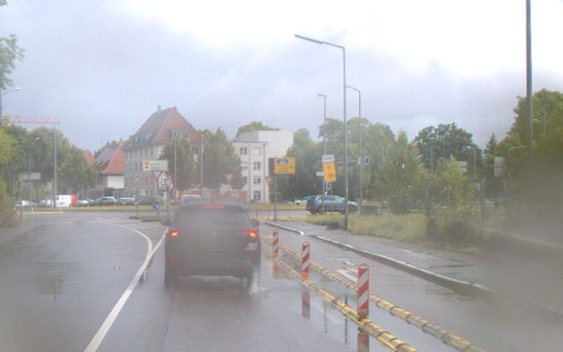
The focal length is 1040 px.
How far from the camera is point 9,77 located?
69.4 ft

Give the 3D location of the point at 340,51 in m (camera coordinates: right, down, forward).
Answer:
(2.76, -5.63, 49.82)

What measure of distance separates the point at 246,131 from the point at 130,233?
57.2 metres

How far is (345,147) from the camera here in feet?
164

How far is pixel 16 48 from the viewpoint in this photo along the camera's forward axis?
21922mm

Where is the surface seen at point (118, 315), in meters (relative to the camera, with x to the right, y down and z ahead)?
(-2.38, 1.94, 15.01)

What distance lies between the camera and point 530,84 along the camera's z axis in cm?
2353

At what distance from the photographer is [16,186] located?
70.3m

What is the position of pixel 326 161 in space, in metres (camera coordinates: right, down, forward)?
(2.20, -0.67, 51.79)

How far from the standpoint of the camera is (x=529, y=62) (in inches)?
923

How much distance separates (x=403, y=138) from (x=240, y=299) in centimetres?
5826

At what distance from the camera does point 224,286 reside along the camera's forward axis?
18244 mm

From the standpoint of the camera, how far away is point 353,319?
45.3 ft

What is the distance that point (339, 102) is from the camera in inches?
2036
